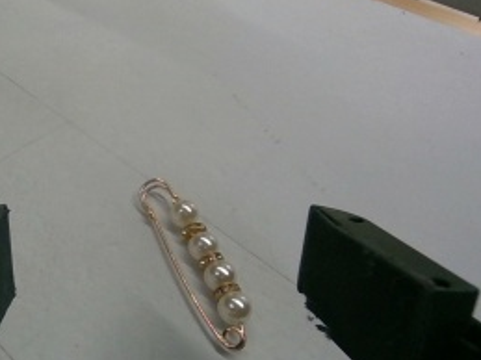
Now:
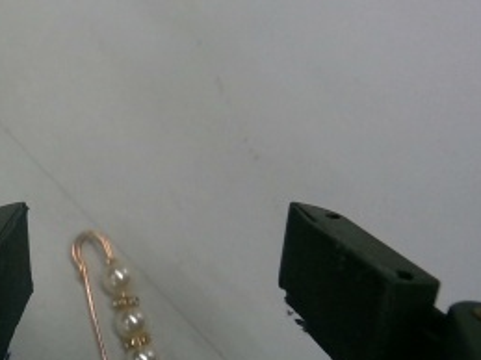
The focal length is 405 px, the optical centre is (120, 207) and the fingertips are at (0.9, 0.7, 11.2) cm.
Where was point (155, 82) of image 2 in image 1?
[185, 95]
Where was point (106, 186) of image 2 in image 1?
[160, 156]
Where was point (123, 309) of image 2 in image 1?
[194, 234]
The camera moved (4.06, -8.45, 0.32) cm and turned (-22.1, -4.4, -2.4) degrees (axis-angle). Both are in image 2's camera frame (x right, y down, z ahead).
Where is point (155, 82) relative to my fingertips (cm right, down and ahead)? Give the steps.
Same point in image 1: (185, 95)
Lens distortion: small
Without the rotation = (185, 95) rotated by (22.1, 4.4, 2.4) degrees = (245, -104)
Disparity in y = -104 - 82 = -186 px
Pixels from centre = -104 - 207 = -311 px
Depth = (focal length × move down - pixels from centre × move ahead) / disparity = (405 × (-8.45) - (-311) × 0.32) / (-186) = (-3422.25 - (-99.52)) / (-186) = -3322.73 / (-186) = 17.9 cm
Right of the camera = (x - centre x) × depth / focal length = (155 - 120) × 17.9 / 405 = 1.5 cm
Down from the camera = (y - centre y) × depth / focal length = (82 - 207) × 17.9 / 405 = -5.5 cm
Offset = (right, down, depth) - fingertips = (1.5, -5.5, 17.9) - (0.9, 0.7, 11.2) = (0.6, -6.2, 6.7) cm
If I closed now, would that point be between the fingertips? no
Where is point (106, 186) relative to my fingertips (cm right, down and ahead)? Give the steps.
Same point in image 1: (160, 156)
Lens distortion: small
Without the rotation = (160, 156) rotated by (22.1, 4.4, 2.4) degrees = (206, -19)
Disparity in y = -19 - 186 = -205 px
Pixels from centre = -19 - 207 = -226 px
Depth = (focal length × move down - pixels from centre × move ahead) / disparity = (405 × (-8.45) - (-226) × 0.32) / (-205) = (-3422.25 - (-72.32)) / (-205) = -3349.93 / (-205) = 16.3 cm
Right of the camera = (x - centre x) × depth / focal length = (106 - 120) × 16.3 / 405 = -0.6 cm
Down from the camera = (y - centre y) × depth / focal length = (186 - 207) × 16.3 / 405 = -0.8 cm
Offset = (right, down, depth) - fingertips = (-0.6, -0.8, 16.3) - (0.9, 0.7, 11.2) = (-1.5, -1.5, 5.1) cm
If I closed now, would that point be between the fingertips? no
